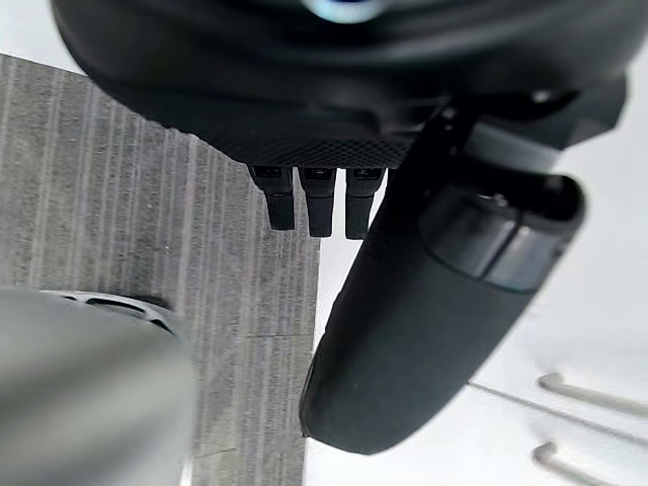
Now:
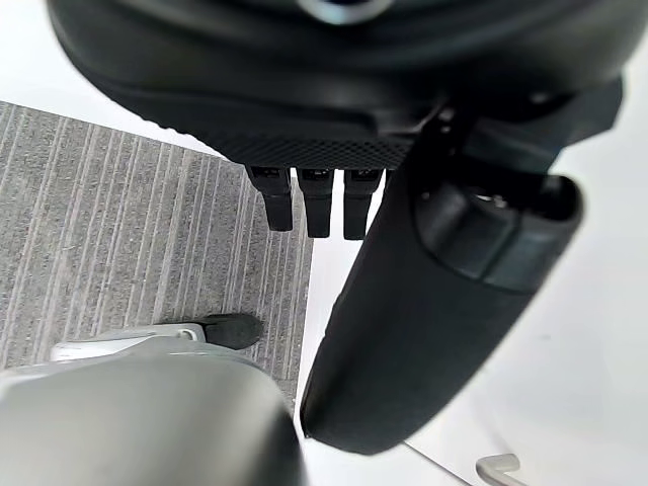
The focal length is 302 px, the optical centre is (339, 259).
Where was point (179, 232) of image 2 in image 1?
[196, 197]
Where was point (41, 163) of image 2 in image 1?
[40, 123]
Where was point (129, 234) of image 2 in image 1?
[145, 200]
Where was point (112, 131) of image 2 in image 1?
hidden
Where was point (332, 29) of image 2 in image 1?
on the gripper
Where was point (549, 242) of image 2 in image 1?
on the gripper
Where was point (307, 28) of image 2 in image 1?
on the gripper
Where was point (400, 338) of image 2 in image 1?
on the gripper
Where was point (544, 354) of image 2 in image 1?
[583, 302]
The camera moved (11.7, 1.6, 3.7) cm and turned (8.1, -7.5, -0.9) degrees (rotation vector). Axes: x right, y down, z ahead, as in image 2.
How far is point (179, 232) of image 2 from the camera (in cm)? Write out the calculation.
Match in image 1: (196, 197)
Lens distortion: small
Corrected for the turn = (196, 197) rotated by (-8.1, 7.5, 0.9) degrees = (245, 241)
Disparity in x = 245 - 179 = 66 px
Pixels from centre = 245 - 339 = -94 px
Depth = (focal length * move right - pixels from centre * move ahead) / disparity = (302 * 11.7 - (-94) * 3.7) / 66 = (3533.4 - (-347.8)) / 66 = 3881.2 / 66 = 58.8 cm
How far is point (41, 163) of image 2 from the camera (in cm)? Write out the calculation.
Match in image 1: (40, 123)
Lens distortion: small
Corrected for the turn = (40, 123) rotated by (-8.1, 7.5, 0.9) degrees = (123, 179)
Disparity in x = 123 - 41 = 82 px
Pixels from centre = 123 - 339 = -216 px
Depth = (focal length * move right - pixels from centre * move ahead) / disparity = (302 * 11.7 - (-216) * 3.7) / 82 = (3533.4 - (-799.2)) / 82 = 4332.6 / 82 = 52.8 cm
